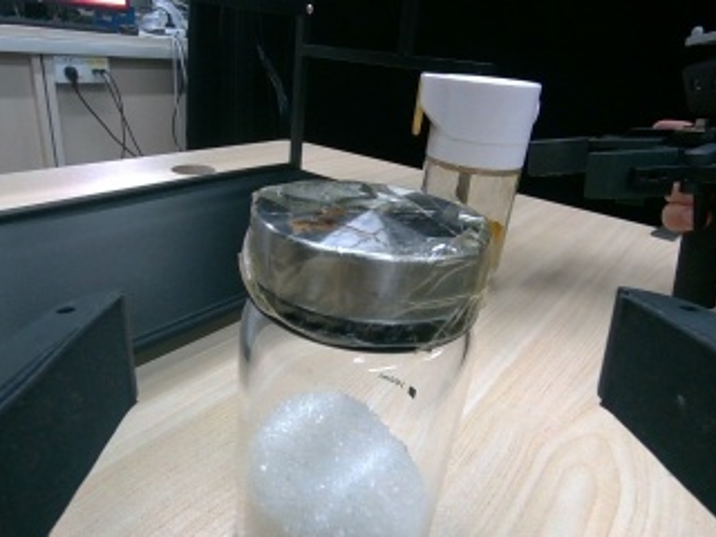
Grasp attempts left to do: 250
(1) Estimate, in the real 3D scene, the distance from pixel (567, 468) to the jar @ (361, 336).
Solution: Approx. 14.8cm
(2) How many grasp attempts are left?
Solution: There are 250 grasp attempts left to do.
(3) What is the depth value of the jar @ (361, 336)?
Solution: Approx. 9.8cm
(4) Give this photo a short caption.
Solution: Two lidded containers between gripper jaws
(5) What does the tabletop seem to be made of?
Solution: Light-coloured wood or laminate
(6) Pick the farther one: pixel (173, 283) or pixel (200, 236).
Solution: Pixel (200, 236)
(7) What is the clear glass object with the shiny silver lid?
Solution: Jar
